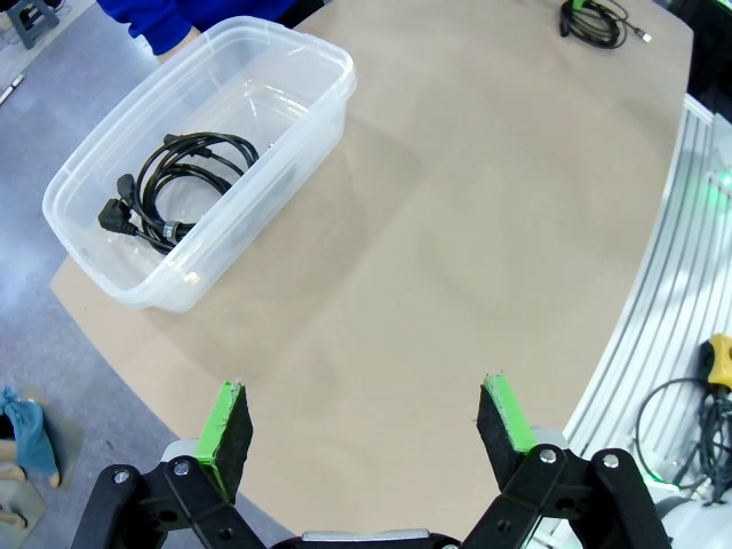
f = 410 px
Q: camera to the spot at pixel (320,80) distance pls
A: 43 cm or so.
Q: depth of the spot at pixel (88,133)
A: Somewhere near 165 cm.
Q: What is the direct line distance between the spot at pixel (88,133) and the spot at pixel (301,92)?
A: roughly 184 cm
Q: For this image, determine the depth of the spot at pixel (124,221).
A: Roughly 40 cm from the viewpoint.
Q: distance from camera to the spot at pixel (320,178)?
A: That's 47 cm.
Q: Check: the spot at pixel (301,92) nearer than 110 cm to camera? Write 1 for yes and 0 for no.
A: 1
